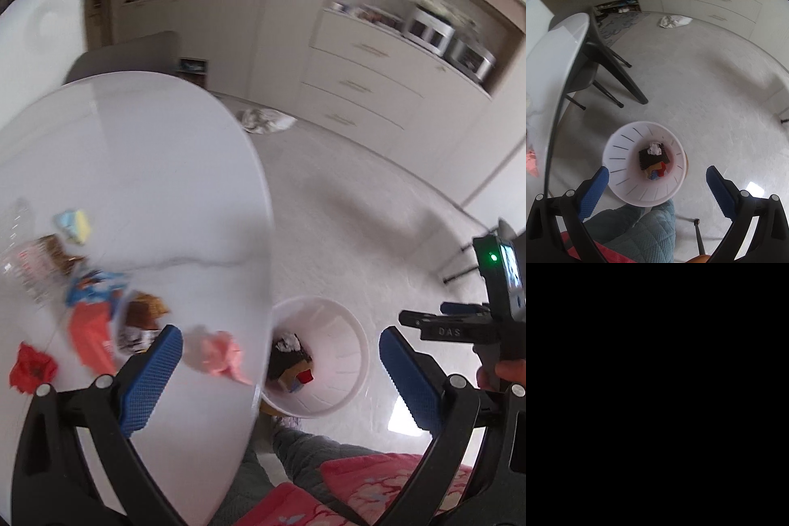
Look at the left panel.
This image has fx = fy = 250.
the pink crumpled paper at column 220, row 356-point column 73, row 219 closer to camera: the pink crumpled paper at column 220, row 356
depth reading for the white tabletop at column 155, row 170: 31.4 cm
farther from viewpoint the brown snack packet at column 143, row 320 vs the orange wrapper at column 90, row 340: the brown snack packet
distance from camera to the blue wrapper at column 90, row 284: 20.1 cm
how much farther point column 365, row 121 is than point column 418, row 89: 38.7 cm
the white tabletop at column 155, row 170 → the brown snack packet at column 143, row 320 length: 21.6 cm
